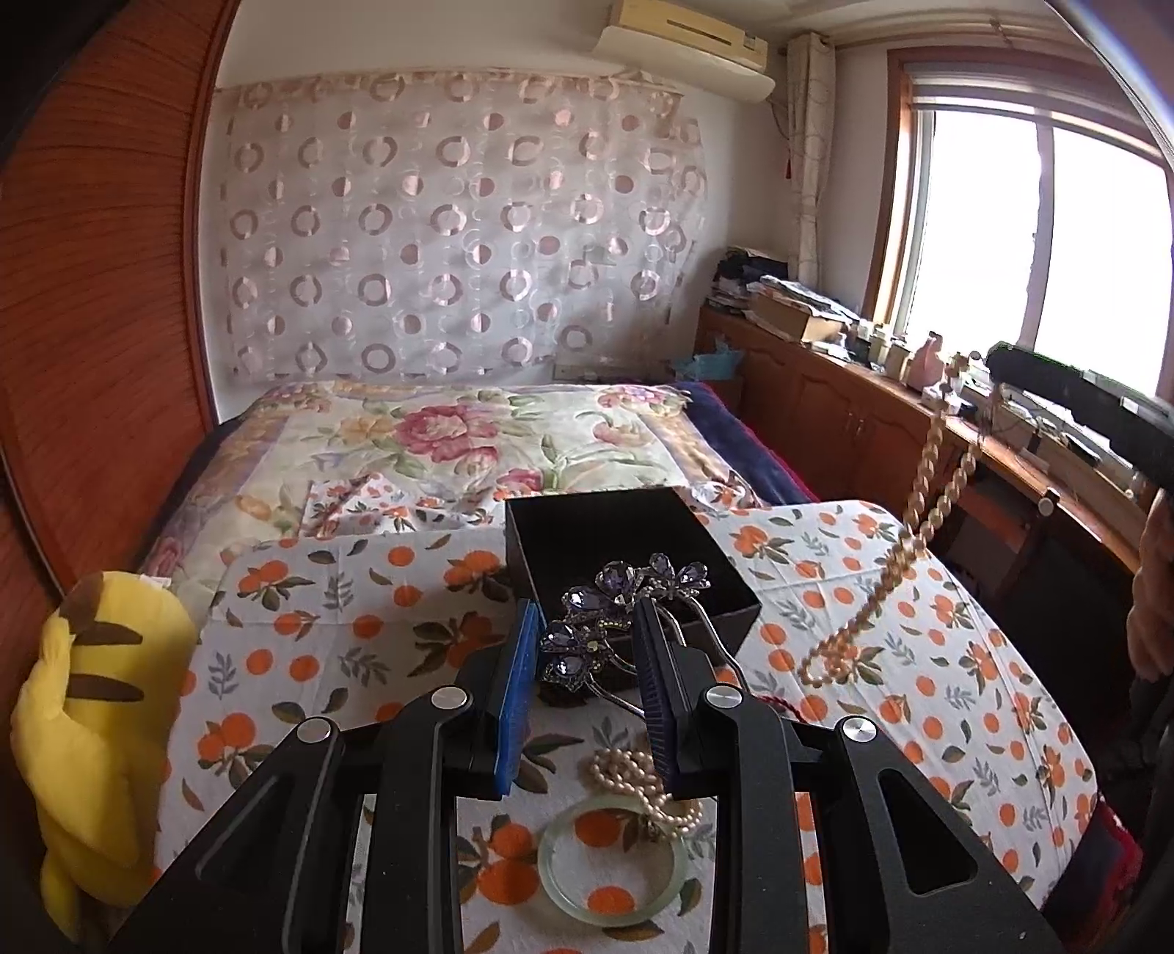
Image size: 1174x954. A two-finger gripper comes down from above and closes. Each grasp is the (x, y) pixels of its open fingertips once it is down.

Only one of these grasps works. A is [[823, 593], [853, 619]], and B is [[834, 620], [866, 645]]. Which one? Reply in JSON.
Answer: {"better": "B", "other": "finger_hits_object"}

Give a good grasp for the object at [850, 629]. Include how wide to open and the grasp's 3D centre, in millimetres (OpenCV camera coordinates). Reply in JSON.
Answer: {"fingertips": [[830, 626], [860, 655]], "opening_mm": 35, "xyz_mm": [194, 106, 287]}

